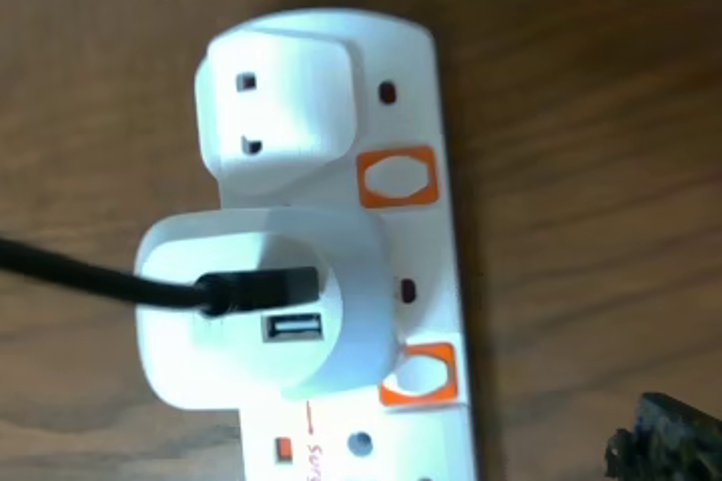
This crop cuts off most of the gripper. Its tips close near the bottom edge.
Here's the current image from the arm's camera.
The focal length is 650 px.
Input: How much more forward travel do the fingers need to be level with the white adapter located at [309, 349]?
A. 5.4 centimetres
B. 10.3 centimetres
Output: A. 5.4 centimetres
Input: For alignment with the white adapter located at [309, 349], what lateral step should the arm take, in cm?
Output: Right: 0.8 centimetres.
